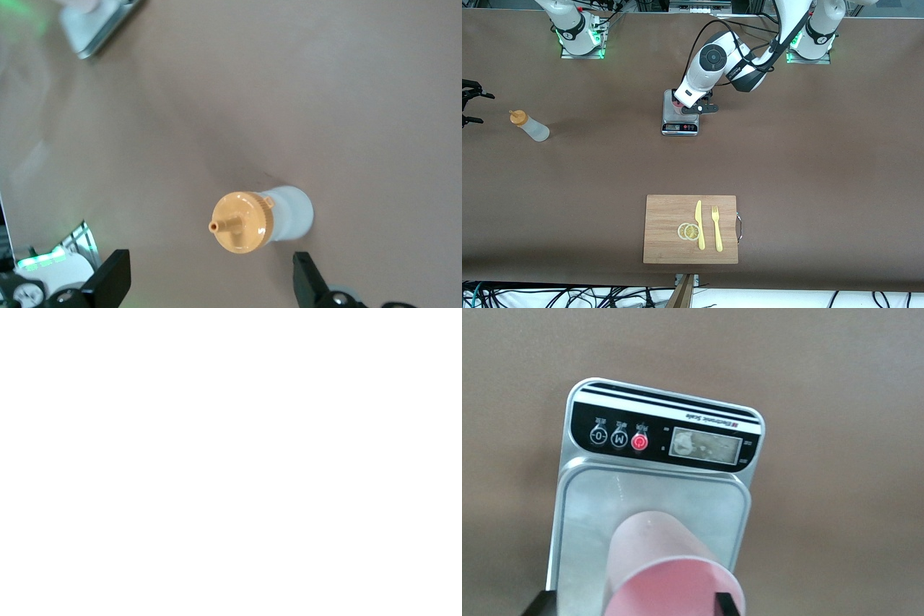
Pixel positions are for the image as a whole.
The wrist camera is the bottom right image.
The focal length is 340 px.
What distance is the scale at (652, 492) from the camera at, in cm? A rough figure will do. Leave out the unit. 24
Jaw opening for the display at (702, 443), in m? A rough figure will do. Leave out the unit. 0.02
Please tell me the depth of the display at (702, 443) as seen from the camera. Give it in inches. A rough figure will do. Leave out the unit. 10
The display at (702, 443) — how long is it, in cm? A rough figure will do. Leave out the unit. 5
